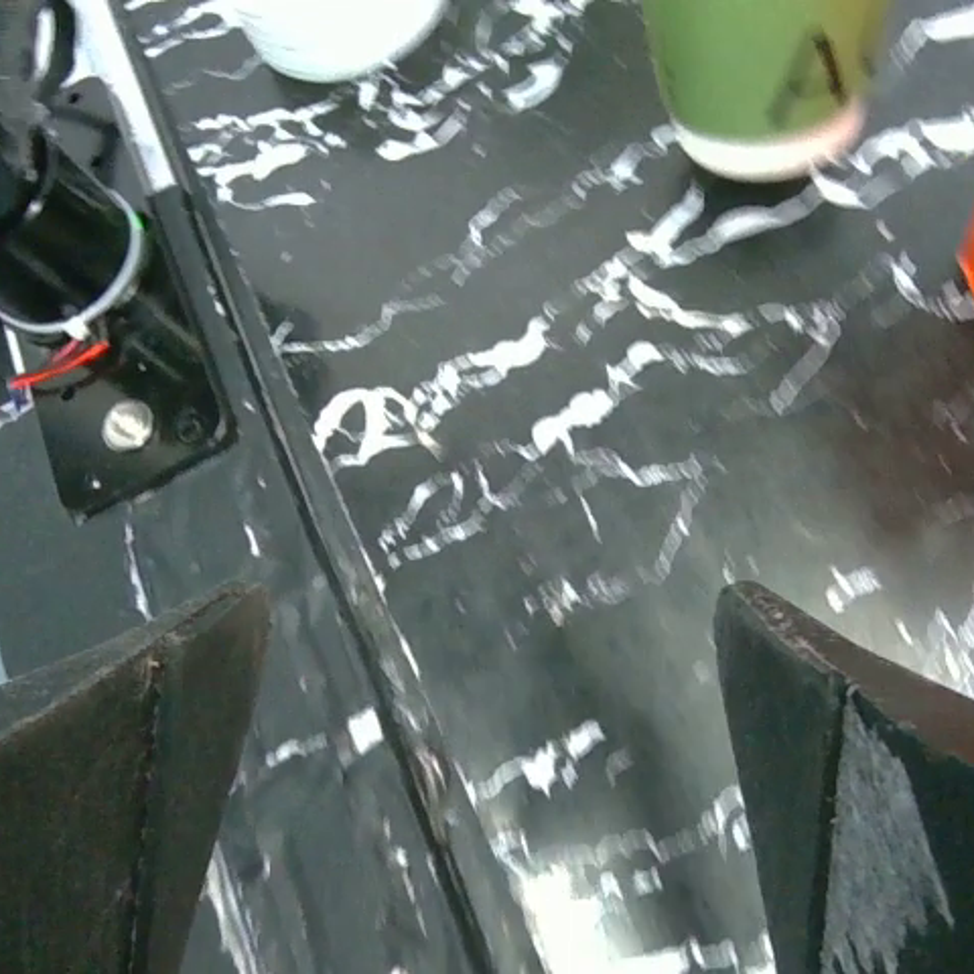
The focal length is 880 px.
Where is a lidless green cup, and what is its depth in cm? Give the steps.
Location: (759, 59)
Opposite edges: (662, 91), (865, 91)
Apparent size = 865 - 662 = 203 px
True size: about 6.0 cm
Depth = focal length * true size / apparent size = 880 * 6.0 / 203 = 26.0 cm
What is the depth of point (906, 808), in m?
0.079
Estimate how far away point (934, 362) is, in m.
0.281
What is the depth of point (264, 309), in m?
0.337
